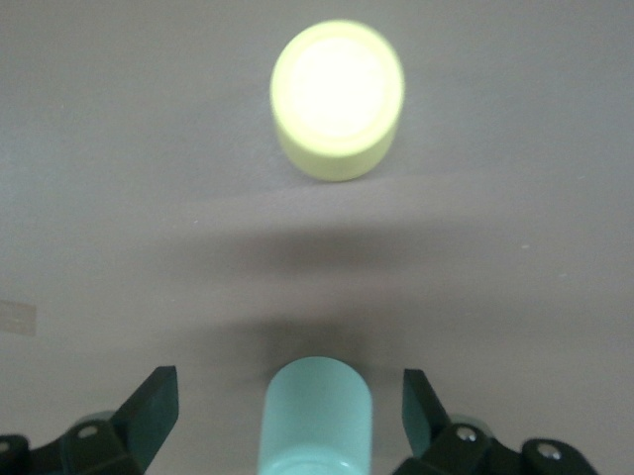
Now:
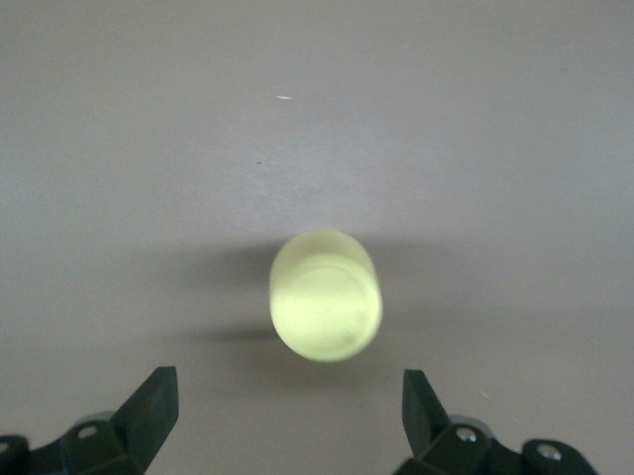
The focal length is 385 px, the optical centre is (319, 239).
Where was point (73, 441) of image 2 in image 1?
on the gripper
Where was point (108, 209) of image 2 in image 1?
[87, 52]
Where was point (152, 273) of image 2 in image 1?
[140, 124]
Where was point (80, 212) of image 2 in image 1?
[57, 57]
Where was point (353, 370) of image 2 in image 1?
[370, 226]
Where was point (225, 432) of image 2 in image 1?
[231, 301]
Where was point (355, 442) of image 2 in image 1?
[374, 308]
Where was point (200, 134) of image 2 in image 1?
out of view
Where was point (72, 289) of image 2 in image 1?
[57, 147]
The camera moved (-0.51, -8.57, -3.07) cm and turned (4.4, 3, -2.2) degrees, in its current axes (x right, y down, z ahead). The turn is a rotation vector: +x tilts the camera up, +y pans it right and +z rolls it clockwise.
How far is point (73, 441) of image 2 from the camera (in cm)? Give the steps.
In image 1: it moves with the camera, so can't triangulate
Depth by eye ≈ 10.1 cm
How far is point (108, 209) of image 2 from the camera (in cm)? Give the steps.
In image 1: (87, 52)
Lens distortion: small
Corrected for the turn = (87, 52) rotated by (-4.4, -3, 2.2) degrees = (74, 73)
Parallax in y = 73 − 209 = -136 px
Pixels from centre = 73 − 239 = -166 px
Depth = (focal length × move down − pixels from centre × move ahead) ÷ parallax = (385 × (-8.57) − (-166) × (-3.07)) ÷ (-136) = (-3299.45 − 509.62) ÷ (-136) = -3809.07 ÷ (-136) = 28.0 cm
